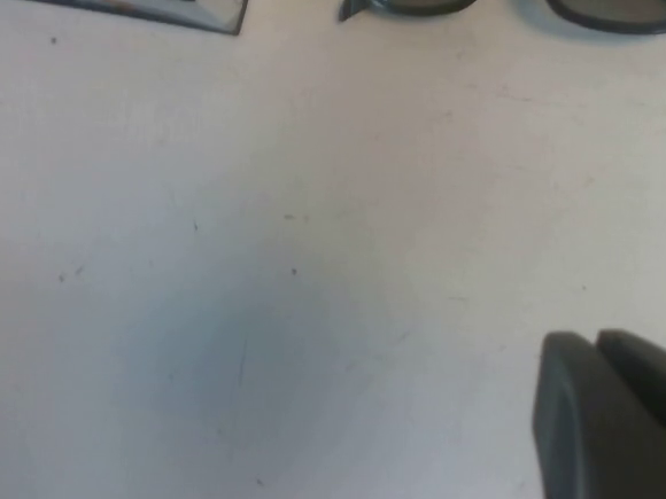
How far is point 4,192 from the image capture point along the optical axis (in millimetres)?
396

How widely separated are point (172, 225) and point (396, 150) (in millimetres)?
119

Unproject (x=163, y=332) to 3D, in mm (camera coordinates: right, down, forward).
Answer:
(-84, 41, 345)

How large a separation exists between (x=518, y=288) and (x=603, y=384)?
19.0 centimetres

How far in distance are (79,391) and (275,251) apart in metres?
0.13

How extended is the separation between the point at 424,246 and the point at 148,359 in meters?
0.15

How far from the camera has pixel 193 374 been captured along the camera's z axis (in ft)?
1.10

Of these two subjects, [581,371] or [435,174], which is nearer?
[581,371]

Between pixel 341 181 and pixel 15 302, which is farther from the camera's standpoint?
pixel 15 302

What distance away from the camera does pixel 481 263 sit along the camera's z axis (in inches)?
11.40

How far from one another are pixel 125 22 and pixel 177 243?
0.12 metres

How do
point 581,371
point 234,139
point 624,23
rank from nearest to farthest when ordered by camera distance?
point 581,371 < point 624,23 < point 234,139

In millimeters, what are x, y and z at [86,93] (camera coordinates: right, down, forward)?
(-131, -83, 375)

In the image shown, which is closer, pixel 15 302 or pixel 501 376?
pixel 501 376

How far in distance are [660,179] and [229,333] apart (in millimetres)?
197

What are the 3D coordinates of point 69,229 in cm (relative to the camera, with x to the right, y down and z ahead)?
(-13.9, -1.0, 37.0)

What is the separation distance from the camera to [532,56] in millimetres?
292

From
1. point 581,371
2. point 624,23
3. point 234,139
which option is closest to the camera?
point 581,371

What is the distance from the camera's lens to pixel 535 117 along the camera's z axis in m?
0.29

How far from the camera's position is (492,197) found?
292 mm

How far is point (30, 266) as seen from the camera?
1.255 feet

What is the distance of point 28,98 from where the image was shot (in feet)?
1.29

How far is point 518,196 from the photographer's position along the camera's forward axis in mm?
288
